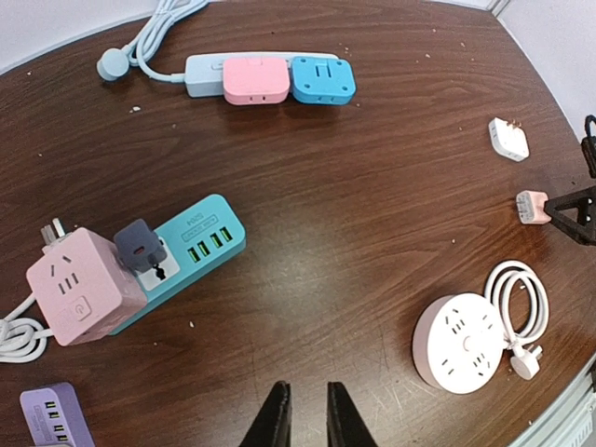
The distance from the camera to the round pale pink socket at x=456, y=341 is 26cm.
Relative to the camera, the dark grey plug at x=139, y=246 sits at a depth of 20cm.
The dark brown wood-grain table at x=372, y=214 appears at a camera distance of 31cm.
